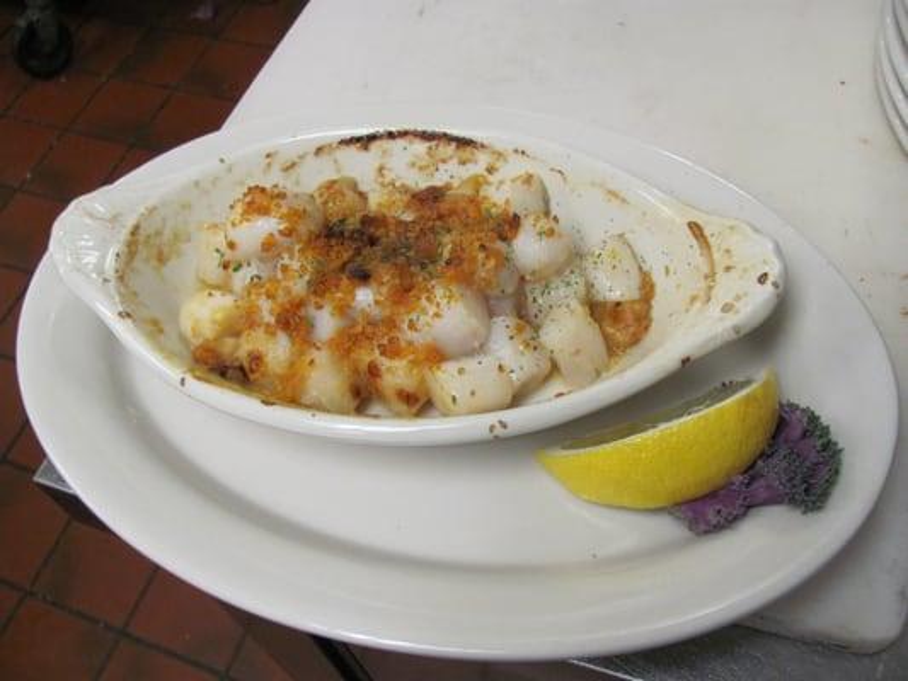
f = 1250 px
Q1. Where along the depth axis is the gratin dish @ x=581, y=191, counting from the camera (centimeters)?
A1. 45.3 cm

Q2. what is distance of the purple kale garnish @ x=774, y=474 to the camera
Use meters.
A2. 0.369 m

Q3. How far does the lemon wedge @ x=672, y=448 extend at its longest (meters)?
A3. 0.067 m

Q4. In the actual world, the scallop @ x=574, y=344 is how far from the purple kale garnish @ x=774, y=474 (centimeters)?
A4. 8.0 cm

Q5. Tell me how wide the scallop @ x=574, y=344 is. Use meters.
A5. 0.018 m

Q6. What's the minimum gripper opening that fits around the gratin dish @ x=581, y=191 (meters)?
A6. 0.108 m

